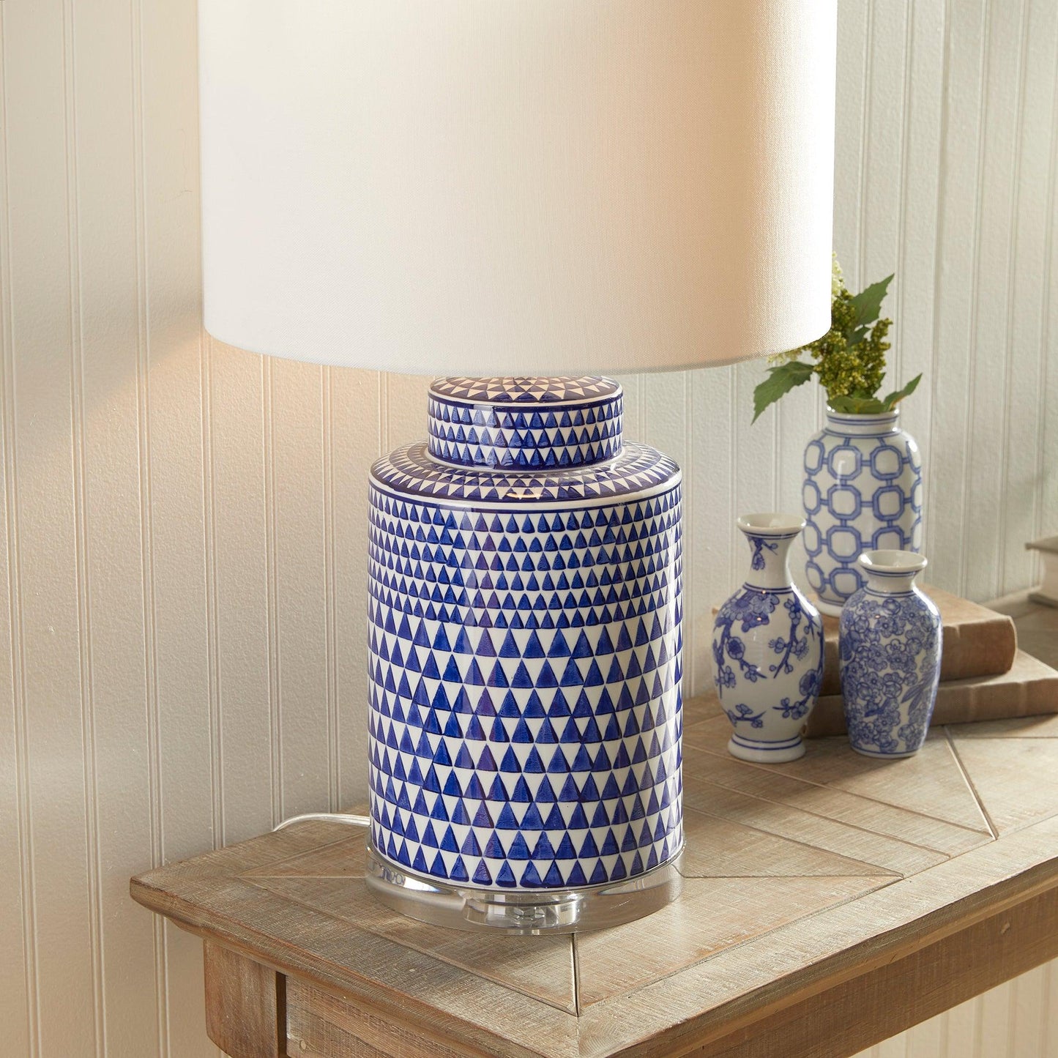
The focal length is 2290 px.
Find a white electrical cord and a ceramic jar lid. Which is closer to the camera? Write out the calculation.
White electrical cord: pixel (326, 819), depth ≈ 154.4 cm
Ceramic jar lid: pixel (523, 422), depth ≈ 136.0 cm
Compare the depths: 136.0 < 154.4
Answer: ceramic jar lid
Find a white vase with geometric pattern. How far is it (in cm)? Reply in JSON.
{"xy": [857, 499], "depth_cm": 172.3}
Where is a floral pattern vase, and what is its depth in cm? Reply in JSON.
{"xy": [768, 648], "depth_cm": 160.6}
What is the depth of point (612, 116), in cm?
121.6
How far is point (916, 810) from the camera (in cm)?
155.3
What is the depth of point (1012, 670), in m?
1.74
